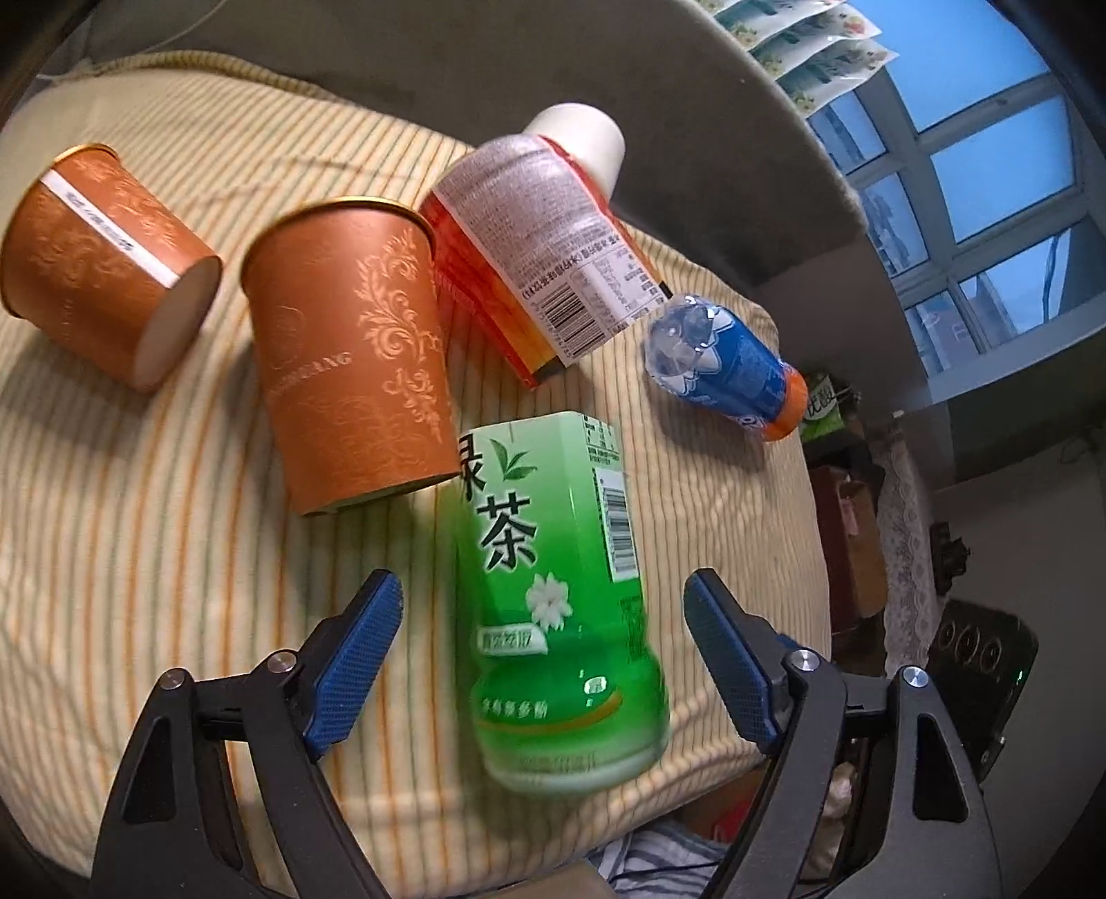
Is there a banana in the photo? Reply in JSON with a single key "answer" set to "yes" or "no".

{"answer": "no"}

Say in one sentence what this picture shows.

A two-fingered gripper reaches toward drink bottles and orange paper cups lying on a striped cloth.

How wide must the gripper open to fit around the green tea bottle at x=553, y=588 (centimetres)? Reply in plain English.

A gripper closing on the green tea bottle at x=553, y=588 needs an opening of about 5.1 cm.

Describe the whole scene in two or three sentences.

Two orange paper cups with a floral pattern lie on a striped cloth alongside a green bottle, a red bottle with a white cap and a small blue bottle with an orange cap. The two black gripper fingers with blue pads are open on either side of the green bottle. A window with several panes is at the upper right, and some clutter is visible beyond the edge of the cloth.

